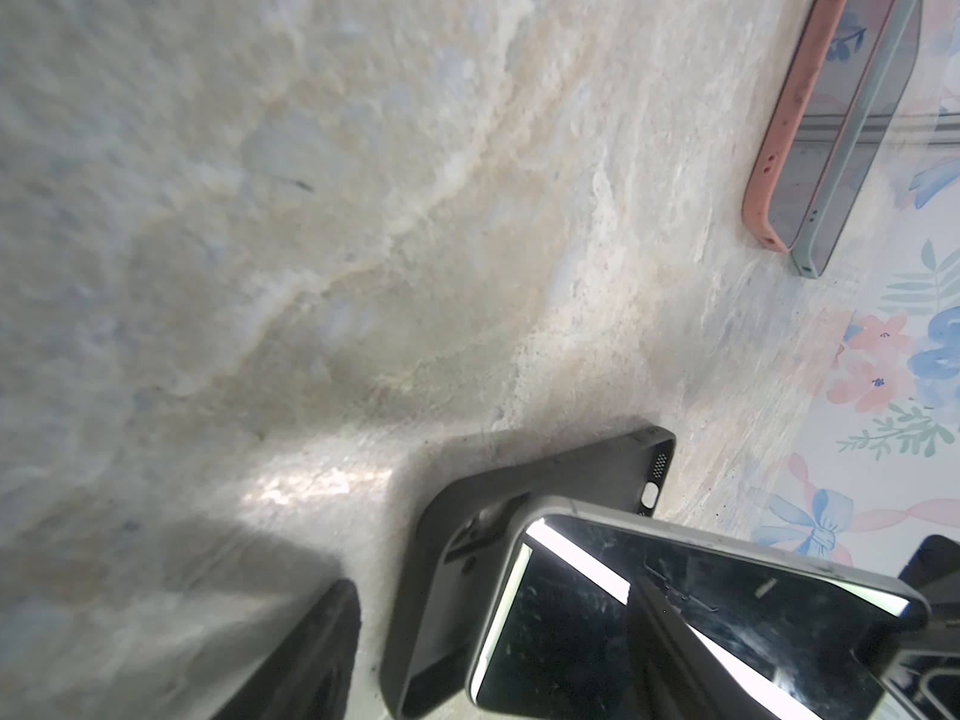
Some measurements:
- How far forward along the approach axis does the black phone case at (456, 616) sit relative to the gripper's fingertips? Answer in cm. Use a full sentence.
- The remaining forward travel before the fingers are even with the black phone case at (456, 616) is 1.9 cm.
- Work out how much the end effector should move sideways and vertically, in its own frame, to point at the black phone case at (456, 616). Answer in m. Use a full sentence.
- In the gripper's frame, pointing the fingers straight at the black phone case at (456, 616) calls for a shift of 0.010 m left and 0.033 m down.
